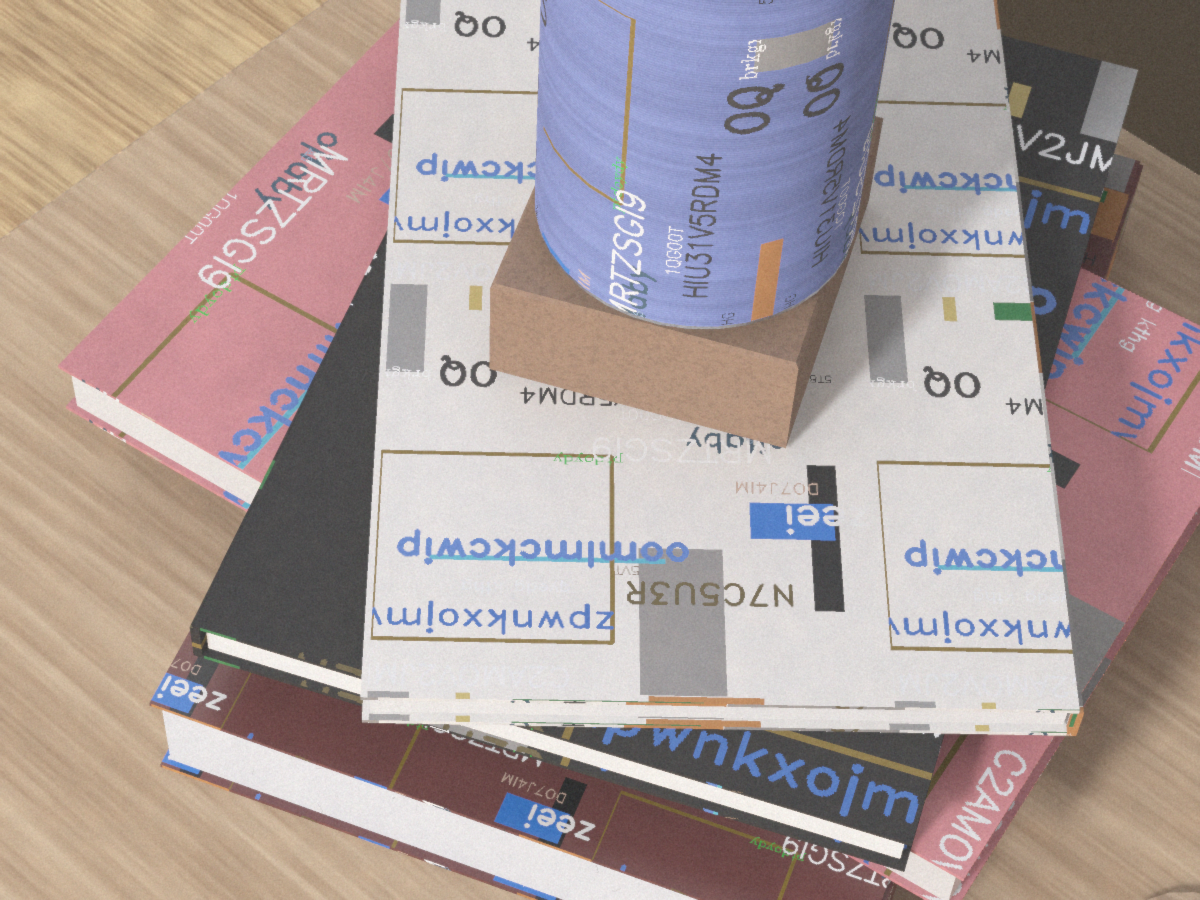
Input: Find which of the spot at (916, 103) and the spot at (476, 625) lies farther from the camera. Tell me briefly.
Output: The more distant is the spot at (916, 103).
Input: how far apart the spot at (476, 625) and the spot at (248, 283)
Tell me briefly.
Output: Roughly 118 millimetres.
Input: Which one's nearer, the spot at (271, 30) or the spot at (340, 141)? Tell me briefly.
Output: It looks like the spot at (340, 141) is nearer.
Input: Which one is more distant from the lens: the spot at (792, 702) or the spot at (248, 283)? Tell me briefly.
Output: It would be the spot at (248, 283).
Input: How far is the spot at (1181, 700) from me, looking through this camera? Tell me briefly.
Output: Maybe 612 millimetres.
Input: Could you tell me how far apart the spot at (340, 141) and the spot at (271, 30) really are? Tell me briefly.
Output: approx 1072 millimetres
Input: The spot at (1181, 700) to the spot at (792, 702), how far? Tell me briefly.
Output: It comes to 120 millimetres.
